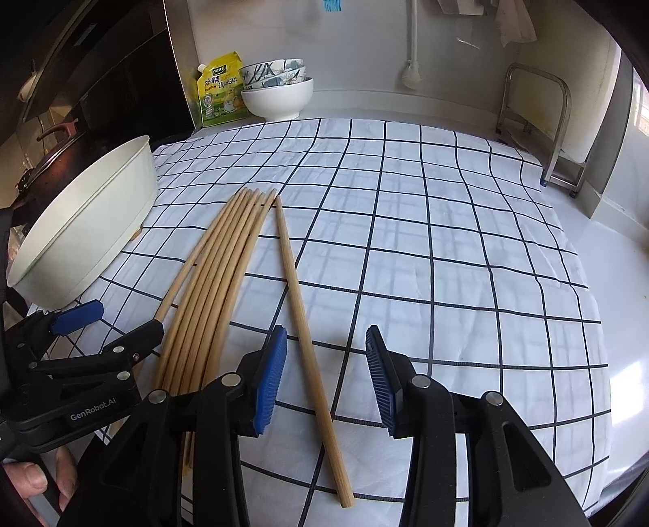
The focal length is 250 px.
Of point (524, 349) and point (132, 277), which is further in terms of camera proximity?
point (132, 277)

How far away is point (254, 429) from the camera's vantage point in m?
0.064

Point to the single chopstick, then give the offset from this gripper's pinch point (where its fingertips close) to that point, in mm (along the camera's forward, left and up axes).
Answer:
[299, 311], offset (21, 17, 16)

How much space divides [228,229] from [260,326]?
0.315ft

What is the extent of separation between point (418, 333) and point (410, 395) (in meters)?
0.069

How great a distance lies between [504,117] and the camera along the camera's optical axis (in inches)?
12.91

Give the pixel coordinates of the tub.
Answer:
[89,235]

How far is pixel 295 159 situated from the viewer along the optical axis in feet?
0.905

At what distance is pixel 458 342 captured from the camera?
129 mm

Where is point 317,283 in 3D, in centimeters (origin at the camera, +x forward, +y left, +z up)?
(16.4, 0.5, -0.4)

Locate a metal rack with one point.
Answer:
(539, 121)

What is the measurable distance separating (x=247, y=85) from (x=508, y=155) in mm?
423

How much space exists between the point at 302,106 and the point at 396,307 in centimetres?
40.6

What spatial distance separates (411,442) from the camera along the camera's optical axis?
0.322 ft

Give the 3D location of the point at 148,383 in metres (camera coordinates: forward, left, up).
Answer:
(0.122, 0.117, -0.071)

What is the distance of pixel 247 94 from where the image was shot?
33.1 centimetres

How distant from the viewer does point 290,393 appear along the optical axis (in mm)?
121

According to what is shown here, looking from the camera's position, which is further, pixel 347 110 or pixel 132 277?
pixel 347 110

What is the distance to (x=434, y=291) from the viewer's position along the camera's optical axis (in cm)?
15.2

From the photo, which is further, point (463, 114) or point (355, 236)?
point (463, 114)
